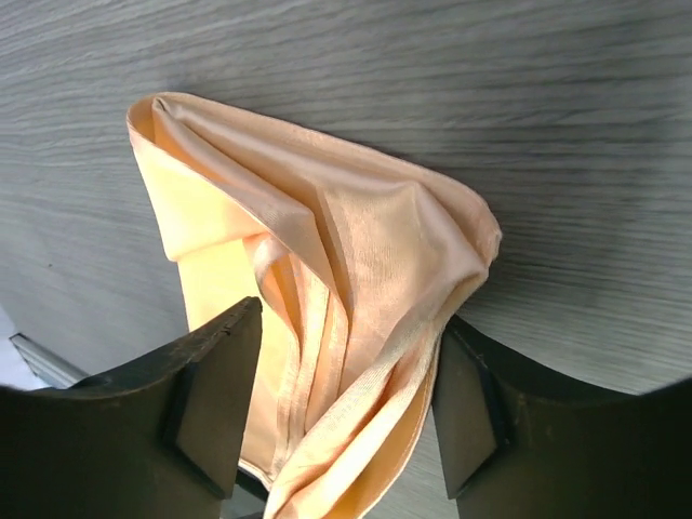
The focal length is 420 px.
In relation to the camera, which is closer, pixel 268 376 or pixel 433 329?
pixel 433 329

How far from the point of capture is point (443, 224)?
116mm

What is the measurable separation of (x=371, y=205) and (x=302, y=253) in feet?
0.09

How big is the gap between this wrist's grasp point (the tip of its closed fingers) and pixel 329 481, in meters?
0.06

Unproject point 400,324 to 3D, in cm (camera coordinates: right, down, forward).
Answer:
(1.5, 1.9, 12.0)

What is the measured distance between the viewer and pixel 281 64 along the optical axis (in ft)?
0.44

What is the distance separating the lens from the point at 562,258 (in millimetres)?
116

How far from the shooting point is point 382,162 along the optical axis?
0.13m

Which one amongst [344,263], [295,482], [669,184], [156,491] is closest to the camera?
[156,491]

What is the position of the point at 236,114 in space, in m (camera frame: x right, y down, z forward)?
(-0.039, -0.050, 0.147)

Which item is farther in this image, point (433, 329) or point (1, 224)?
point (1, 224)

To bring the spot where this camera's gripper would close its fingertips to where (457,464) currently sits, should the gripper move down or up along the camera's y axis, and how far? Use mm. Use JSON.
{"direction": "down", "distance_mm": 30}

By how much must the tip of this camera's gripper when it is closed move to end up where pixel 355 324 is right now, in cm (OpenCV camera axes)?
(0.6, 0.6, 0.3)

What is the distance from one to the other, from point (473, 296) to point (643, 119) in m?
0.07

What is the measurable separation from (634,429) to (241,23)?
144mm

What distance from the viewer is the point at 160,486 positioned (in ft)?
0.24

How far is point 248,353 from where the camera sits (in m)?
0.13

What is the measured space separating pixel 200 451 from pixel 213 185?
8.6 cm

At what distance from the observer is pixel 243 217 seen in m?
0.15

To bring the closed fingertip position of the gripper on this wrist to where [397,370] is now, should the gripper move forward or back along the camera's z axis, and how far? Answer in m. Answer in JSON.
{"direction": "back", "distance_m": 0.022}

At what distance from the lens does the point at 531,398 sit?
0.06m

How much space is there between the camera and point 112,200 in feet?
0.79

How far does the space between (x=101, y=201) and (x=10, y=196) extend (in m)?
0.15

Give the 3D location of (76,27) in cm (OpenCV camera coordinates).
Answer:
(-11.7, -9.9, 18.0)

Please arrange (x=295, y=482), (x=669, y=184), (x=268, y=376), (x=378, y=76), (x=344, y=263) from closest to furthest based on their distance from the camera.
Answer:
(x=669, y=184), (x=378, y=76), (x=344, y=263), (x=295, y=482), (x=268, y=376)

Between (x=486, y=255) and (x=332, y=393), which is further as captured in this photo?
(x=332, y=393)

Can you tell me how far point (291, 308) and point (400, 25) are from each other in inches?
4.01
